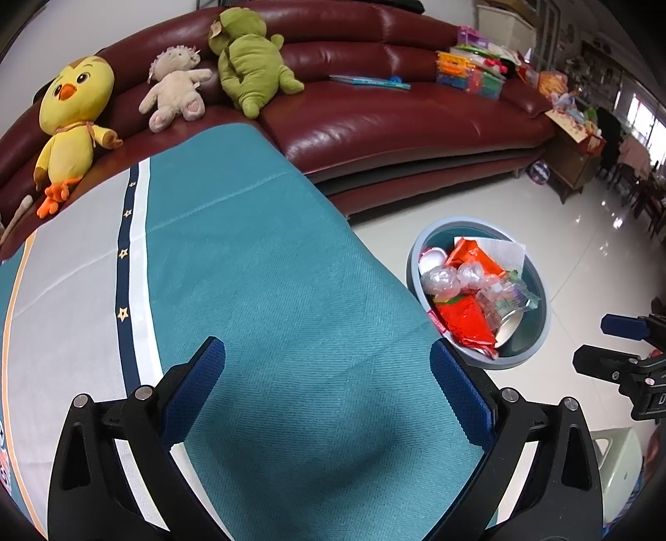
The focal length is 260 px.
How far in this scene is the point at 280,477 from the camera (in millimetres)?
126

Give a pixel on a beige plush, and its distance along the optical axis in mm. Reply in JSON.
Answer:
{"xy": [175, 96], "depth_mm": 582}

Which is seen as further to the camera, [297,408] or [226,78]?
[226,78]

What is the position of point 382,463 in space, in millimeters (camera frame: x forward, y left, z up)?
(132, -38, -128)

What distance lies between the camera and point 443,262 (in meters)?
0.359

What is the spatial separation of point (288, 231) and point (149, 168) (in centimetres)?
33.5

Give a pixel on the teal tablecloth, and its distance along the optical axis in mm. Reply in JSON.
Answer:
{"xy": [258, 266], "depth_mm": 225}

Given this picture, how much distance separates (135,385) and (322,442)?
16.1 centimetres

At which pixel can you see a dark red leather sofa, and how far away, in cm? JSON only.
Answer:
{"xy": [396, 124], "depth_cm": 61.9}

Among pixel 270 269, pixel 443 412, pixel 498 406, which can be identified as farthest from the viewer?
pixel 270 269

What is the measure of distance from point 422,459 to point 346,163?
2.024 feet

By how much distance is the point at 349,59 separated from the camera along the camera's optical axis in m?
0.851

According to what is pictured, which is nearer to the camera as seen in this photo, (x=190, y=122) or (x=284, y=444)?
(x=284, y=444)

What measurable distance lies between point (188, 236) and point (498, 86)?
1651 mm

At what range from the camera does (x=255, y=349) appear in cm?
18.1

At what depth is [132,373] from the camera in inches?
6.36

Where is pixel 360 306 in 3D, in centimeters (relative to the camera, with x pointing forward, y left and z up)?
(20.1, -2.7, -2.8)

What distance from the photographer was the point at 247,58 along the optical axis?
574mm

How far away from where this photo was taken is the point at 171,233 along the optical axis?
254mm

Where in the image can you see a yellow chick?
(70, 124)

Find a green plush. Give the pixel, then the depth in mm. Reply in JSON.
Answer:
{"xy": [249, 70], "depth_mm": 589}

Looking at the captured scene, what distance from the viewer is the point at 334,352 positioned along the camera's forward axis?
180mm
